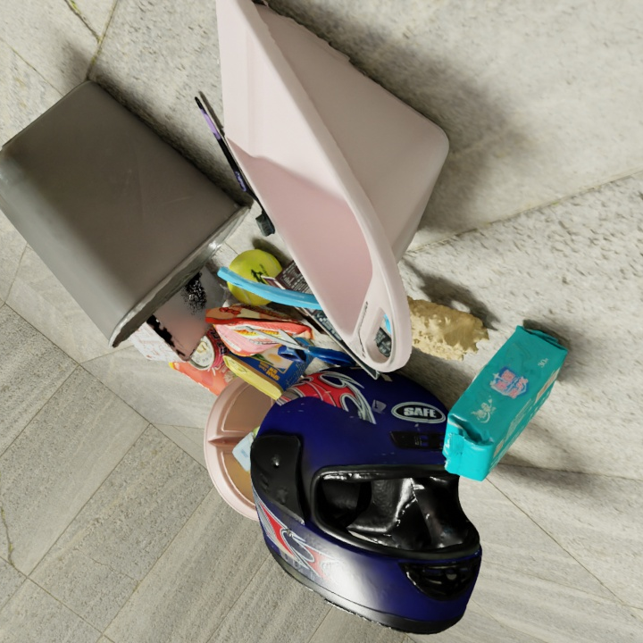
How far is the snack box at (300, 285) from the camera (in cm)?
85.4
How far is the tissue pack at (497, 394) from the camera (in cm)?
70.9
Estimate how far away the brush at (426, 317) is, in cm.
74.6
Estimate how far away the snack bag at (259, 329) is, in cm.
100.1
